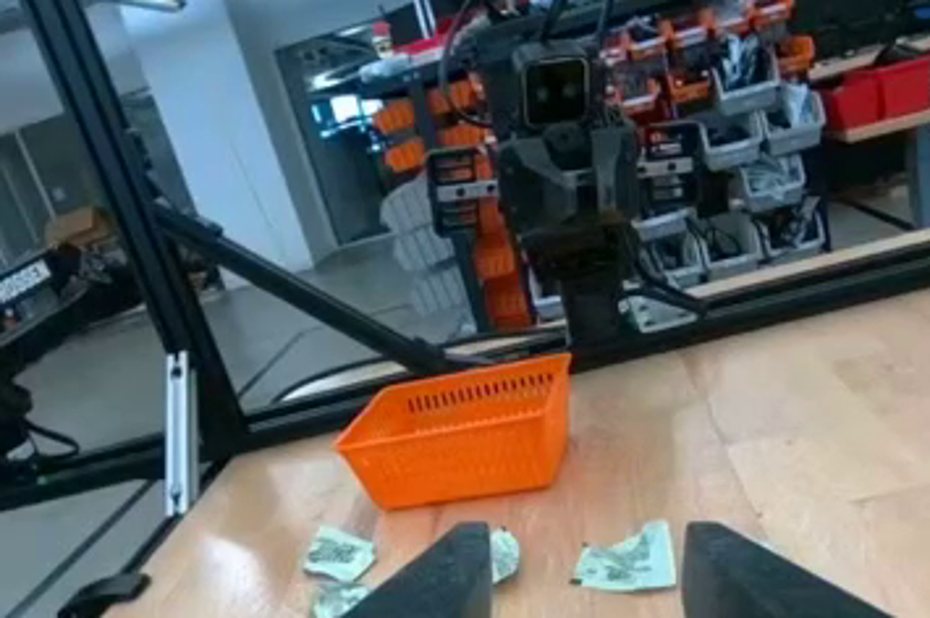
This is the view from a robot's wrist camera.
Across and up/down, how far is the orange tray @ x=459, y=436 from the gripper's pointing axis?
40 millimetres to the left, 145 millimetres down
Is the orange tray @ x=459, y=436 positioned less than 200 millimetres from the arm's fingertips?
no
